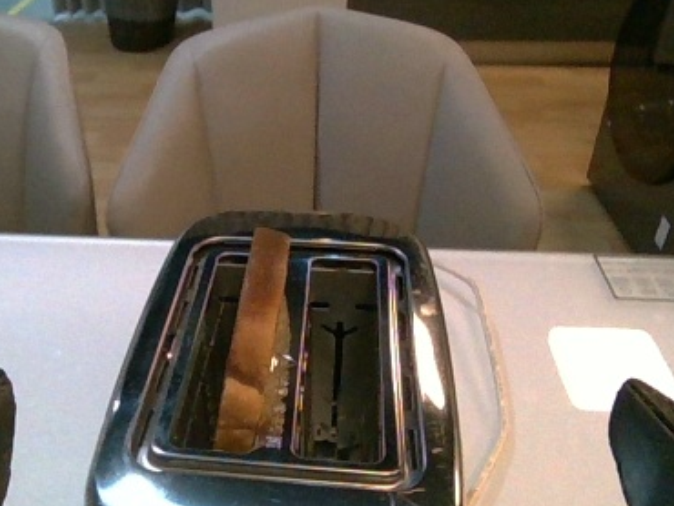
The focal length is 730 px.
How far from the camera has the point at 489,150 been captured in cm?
86.2

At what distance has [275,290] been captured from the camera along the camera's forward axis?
345mm

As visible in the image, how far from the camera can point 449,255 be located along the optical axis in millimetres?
775

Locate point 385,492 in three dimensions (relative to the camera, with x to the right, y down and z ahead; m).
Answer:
(0.018, 0.093, 0.287)

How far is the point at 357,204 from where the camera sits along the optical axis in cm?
94.1

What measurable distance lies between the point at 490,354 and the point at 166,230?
0.394 metres

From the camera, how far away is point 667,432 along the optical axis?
93mm

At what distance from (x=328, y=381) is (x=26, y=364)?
29.7 cm

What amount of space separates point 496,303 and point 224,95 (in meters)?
0.406

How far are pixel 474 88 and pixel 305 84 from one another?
8.08 inches

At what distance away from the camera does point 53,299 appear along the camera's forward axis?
679 mm

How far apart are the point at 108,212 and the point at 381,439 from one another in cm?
58.4

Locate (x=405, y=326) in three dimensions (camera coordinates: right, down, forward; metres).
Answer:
(0.034, 0.038, 0.379)

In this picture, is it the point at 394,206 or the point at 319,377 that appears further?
the point at 394,206

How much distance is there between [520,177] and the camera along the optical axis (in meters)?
0.852

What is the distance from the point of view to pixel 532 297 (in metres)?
0.718

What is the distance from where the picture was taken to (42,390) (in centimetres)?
57.7

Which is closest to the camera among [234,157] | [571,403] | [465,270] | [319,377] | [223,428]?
[223,428]

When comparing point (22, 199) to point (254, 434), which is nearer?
point (254, 434)

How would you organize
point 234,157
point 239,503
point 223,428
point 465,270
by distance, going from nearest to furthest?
point 239,503, point 223,428, point 465,270, point 234,157

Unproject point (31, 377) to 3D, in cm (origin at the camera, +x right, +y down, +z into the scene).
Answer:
(-25.7, 10.6, 58.8)

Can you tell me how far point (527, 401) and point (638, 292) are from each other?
0.205m

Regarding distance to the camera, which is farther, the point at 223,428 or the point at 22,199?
the point at 22,199
